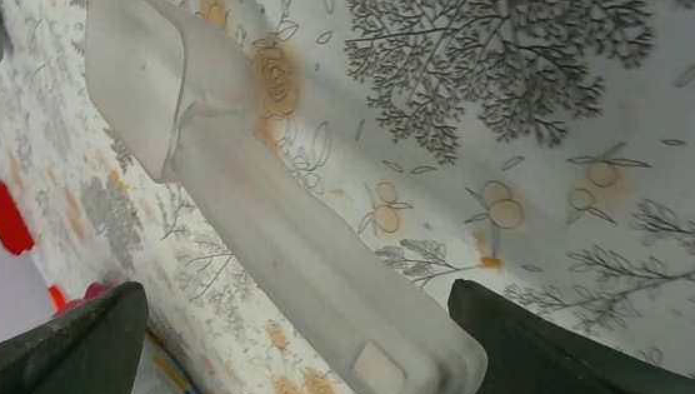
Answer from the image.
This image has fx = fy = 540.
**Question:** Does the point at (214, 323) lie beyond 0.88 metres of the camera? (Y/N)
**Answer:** N

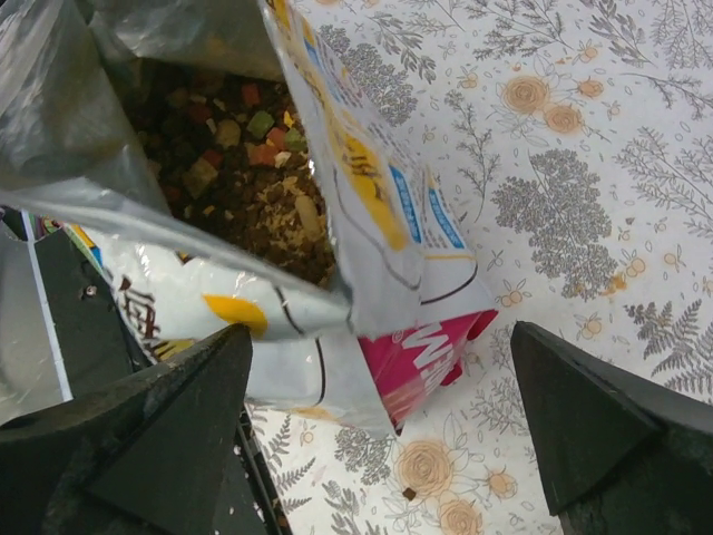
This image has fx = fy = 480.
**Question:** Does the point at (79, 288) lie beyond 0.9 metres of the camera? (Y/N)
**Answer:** N

